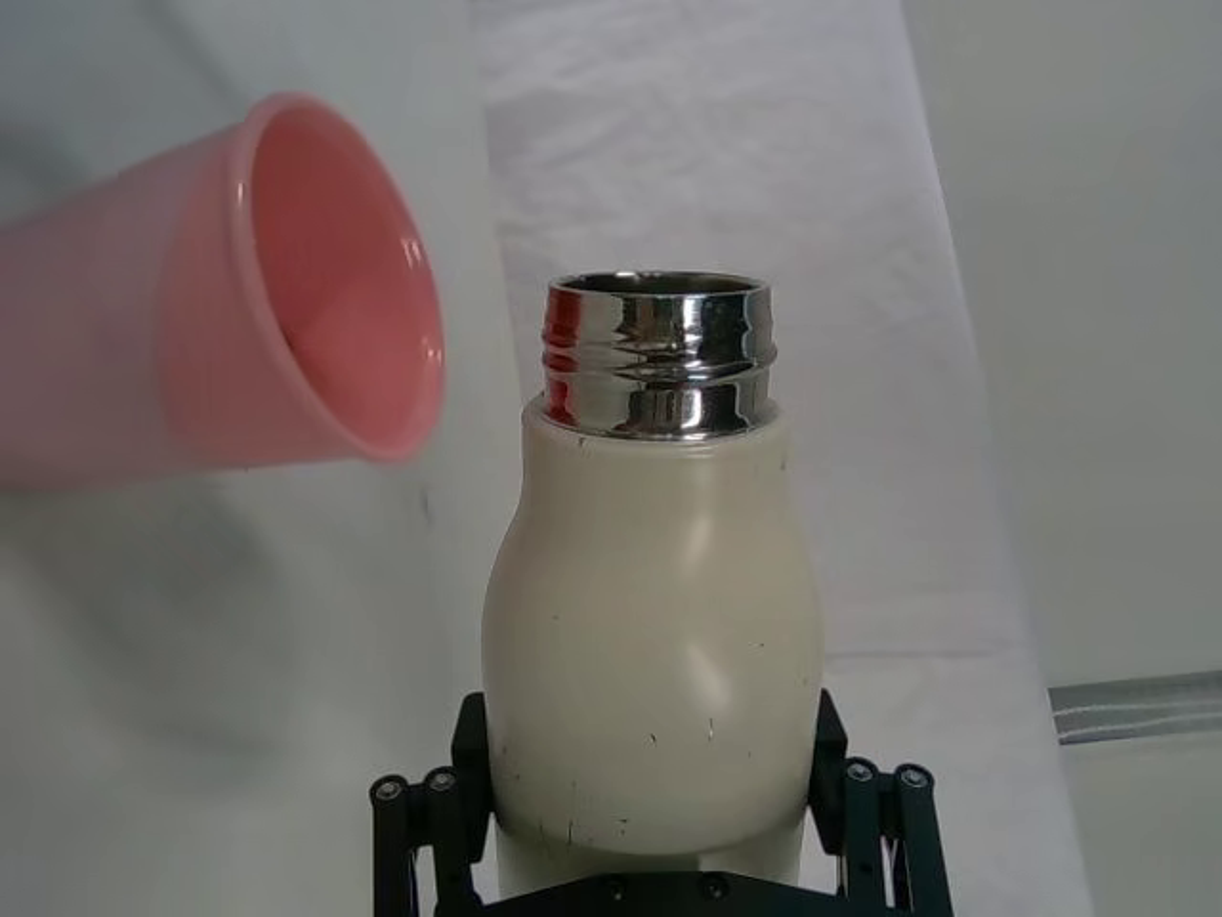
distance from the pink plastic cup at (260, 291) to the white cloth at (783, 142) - 51.6 cm.
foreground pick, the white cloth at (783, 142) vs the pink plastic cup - The pink plastic cup.
